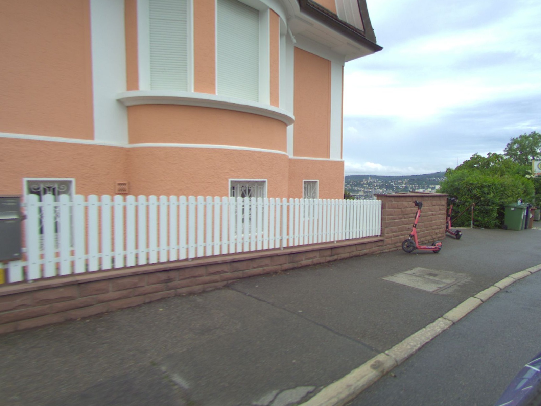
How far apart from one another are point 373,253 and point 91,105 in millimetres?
6168

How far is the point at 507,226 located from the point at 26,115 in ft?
51.7

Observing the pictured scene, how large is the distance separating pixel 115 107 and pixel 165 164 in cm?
124

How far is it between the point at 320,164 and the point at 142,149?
512 cm

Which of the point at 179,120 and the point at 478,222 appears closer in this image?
the point at 179,120

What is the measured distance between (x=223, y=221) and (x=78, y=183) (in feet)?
7.72

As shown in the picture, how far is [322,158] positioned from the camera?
365 inches

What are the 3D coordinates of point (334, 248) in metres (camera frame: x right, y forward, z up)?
(1.25, 6.52, -0.85)

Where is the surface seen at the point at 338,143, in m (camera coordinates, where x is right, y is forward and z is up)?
(1.99, 9.84, 1.66)

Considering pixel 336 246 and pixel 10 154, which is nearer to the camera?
pixel 10 154

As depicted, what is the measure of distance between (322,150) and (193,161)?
15.3 ft

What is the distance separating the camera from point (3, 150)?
177 inches

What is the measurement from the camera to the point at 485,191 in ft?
43.7

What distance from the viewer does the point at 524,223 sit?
1343 centimetres

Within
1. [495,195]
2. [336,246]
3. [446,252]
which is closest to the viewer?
[336,246]

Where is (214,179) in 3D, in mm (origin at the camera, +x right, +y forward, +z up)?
(-970, 5793, 390)

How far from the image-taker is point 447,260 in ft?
24.1

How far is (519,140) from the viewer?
70650 millimetres

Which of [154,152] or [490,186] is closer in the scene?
[154,152]

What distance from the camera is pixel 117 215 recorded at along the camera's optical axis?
12.4 ft

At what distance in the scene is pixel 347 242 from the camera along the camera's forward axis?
672 centimetres

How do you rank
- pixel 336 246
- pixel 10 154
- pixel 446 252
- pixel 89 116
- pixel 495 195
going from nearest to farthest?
pixel 10 154
pixel 89 116
pixel 336 246
pixel 446 252
pixel 495 195

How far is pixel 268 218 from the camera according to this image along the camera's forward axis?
5464 millimetres
